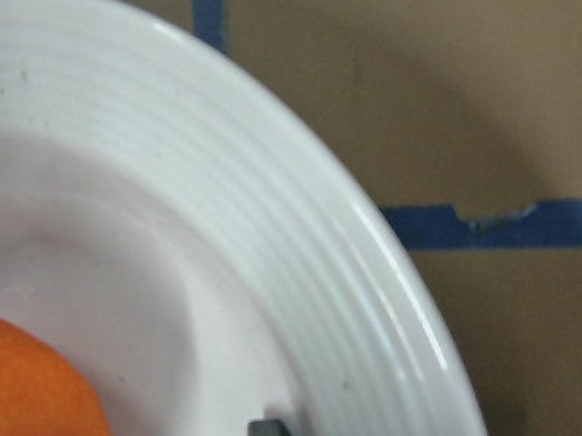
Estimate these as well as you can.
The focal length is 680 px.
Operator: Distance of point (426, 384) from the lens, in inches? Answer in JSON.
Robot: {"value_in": 4.5}
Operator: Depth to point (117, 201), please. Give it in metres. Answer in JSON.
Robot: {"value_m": 0.146}
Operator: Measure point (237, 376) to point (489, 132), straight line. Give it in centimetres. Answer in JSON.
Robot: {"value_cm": 7.6}
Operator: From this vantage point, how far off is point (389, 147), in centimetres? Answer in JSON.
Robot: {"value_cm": 15.3}
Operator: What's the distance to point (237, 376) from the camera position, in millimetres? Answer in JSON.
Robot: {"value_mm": 152}
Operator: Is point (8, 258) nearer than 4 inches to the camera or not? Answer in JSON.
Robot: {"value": false}
